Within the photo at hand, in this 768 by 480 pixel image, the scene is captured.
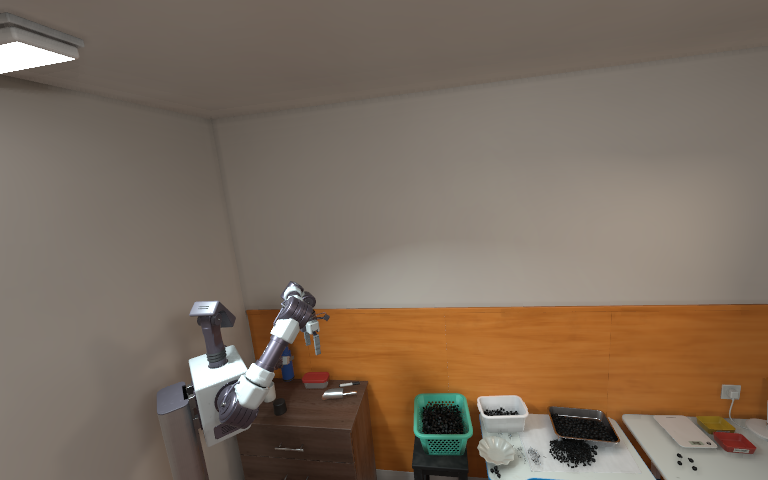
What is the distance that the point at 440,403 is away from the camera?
204.2 centimetres

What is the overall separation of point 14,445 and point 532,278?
219.3cm

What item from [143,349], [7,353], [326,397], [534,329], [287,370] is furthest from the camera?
[287,370]

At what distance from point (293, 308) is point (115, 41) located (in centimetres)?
92.5

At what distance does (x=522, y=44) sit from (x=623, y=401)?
1.983m

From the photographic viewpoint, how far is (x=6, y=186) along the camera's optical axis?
1.042 m

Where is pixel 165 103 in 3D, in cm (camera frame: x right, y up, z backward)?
(-102.3, 63.9, -154.4)

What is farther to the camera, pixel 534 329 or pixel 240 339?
pixel 240 339

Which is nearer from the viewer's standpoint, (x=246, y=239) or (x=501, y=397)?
(x=501, y=397)

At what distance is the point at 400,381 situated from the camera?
6.943 ft

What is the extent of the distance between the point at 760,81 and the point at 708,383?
5.019 ft

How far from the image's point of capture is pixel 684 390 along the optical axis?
1.823 m

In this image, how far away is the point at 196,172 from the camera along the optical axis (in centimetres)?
184.8

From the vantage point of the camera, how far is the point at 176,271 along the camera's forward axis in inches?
66.06

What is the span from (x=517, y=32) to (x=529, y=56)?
0.992 feet

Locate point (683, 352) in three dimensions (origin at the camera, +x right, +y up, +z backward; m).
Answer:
(1.619, -0.608, -1.782)

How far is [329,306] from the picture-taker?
2.106 metres

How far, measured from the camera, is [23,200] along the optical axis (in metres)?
1.082

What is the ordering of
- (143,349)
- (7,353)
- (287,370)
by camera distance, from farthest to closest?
(287,370) → (143,349) → (7,353)

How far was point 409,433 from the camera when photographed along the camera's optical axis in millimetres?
2185

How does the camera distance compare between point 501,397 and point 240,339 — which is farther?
point 240,339

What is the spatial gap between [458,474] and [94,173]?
2.183 m

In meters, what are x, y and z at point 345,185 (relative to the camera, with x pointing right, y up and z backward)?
(-0.225, 0.318, -1.926)
